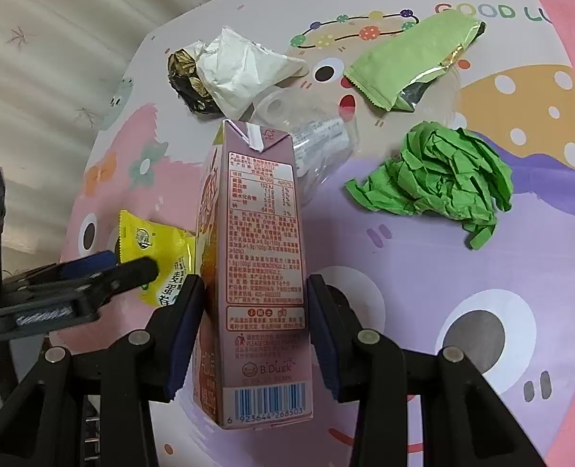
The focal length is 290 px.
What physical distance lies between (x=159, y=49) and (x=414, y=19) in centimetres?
43.0

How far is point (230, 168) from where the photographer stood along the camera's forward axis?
120mm

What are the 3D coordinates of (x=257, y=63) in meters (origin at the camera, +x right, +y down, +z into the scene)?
(-0.020, -0.126, 0.190)

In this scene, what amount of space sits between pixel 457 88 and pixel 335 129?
0.10m

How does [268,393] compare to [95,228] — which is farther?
[95,228]

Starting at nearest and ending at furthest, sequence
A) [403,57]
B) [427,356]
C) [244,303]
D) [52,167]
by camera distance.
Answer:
[427,356]
[244,303]
[403,57]
[52,167]

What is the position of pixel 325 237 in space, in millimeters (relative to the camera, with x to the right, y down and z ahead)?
(25, 3, 196)

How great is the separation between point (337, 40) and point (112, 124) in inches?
15.77

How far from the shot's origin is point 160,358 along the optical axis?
2.84 inches

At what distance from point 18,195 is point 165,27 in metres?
0.44

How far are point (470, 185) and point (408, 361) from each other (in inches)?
3.77

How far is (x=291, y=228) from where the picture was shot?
123 millimetres

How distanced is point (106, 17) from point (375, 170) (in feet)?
2.12

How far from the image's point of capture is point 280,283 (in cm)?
11.3

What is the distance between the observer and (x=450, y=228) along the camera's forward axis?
157 millimetres

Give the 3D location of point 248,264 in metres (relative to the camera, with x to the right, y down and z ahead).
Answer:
(-0.015, 0.012, 0.110)

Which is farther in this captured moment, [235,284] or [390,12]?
[390,12]

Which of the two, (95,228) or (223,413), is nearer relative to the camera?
(223,413)

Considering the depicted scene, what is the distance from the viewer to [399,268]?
0.17 meters

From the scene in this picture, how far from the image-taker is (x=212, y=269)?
0.359 feet

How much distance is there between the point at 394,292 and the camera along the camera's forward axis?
0.17 meters

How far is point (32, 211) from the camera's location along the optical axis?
40.6 centimetres

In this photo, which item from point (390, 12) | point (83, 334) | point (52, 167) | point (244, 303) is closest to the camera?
point (244, 303)
